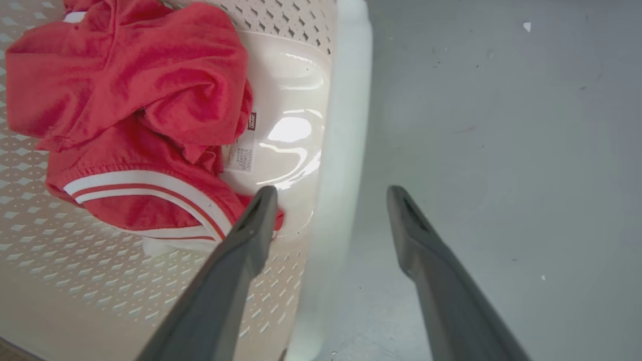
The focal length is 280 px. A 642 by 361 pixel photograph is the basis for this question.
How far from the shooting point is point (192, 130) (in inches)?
8.26

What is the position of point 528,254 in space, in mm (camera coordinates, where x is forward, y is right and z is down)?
(227, 174, 62)

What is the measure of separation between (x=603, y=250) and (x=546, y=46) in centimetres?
17.1

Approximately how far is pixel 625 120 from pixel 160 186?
0.365 meters

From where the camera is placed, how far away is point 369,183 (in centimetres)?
24.8

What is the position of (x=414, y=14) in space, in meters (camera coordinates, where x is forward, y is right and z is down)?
(0.222, 0.076, -0.135)

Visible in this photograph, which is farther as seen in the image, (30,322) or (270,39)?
(270,39)

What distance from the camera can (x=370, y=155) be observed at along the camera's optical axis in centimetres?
24.5

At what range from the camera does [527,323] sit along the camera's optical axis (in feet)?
0.767

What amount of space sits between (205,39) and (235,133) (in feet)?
0.239

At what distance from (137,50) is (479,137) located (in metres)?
0.262

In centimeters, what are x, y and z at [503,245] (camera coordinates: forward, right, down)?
(23.1, 15.4, 5.5)

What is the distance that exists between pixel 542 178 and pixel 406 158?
109mm

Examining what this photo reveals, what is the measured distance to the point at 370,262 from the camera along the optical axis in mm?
258

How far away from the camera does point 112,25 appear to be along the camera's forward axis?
0.189 meters

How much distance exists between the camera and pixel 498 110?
219 mm

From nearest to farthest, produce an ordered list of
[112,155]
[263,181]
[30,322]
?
[30,322] → [112,155] → [263,181]

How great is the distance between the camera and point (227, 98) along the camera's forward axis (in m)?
0.214

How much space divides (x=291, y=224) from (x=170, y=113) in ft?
0.418

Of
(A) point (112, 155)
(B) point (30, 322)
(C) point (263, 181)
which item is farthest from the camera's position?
(C) point (263, 181)

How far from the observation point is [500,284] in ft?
0.772

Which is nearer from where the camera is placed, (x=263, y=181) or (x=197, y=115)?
(x=197, y=115)
